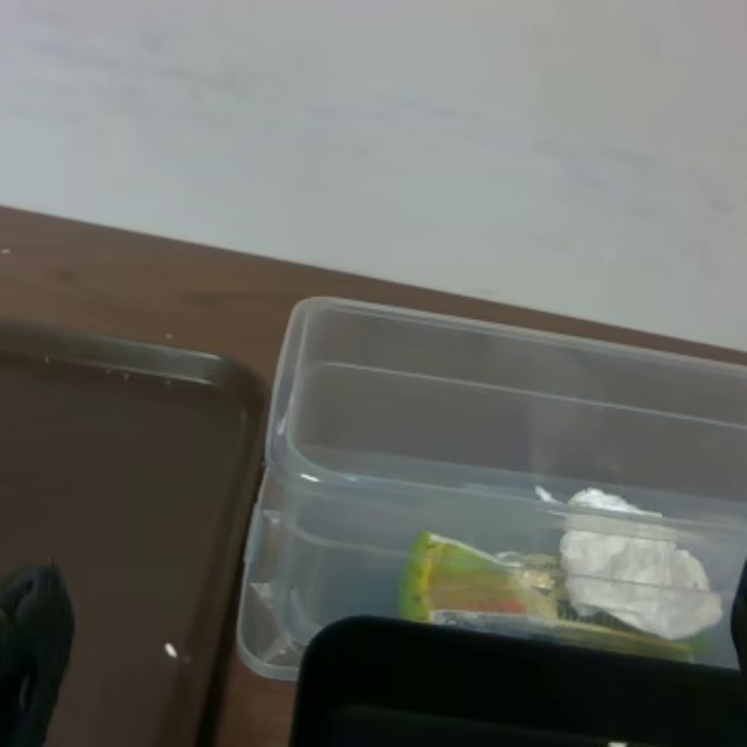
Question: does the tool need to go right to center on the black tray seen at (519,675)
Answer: Yep.

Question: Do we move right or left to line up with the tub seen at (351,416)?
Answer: Left.

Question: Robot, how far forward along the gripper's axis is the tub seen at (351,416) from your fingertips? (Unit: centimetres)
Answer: About 23.3 centimetres.

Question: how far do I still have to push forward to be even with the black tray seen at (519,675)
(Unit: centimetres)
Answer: About 10.5 centimetres.

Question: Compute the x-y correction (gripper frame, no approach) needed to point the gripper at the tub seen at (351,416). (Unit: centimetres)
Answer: Left by 2.0 centimetres / down by 9.3 centimetres.

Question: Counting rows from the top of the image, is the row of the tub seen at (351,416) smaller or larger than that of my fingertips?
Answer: Smaller.

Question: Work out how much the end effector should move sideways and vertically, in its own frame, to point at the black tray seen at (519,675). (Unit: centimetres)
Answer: Right by 4.7 centimetres / down by 13.1 centimetres.

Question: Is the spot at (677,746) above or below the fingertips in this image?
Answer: Below.

